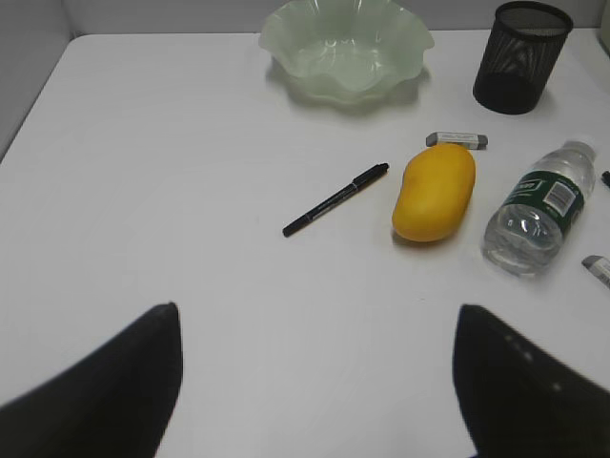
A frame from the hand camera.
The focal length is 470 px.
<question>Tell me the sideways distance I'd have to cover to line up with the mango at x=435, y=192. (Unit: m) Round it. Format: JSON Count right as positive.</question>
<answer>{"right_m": 0.11}</answer>
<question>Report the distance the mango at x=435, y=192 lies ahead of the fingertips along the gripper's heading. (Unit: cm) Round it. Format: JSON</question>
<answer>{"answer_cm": 29}</answer>
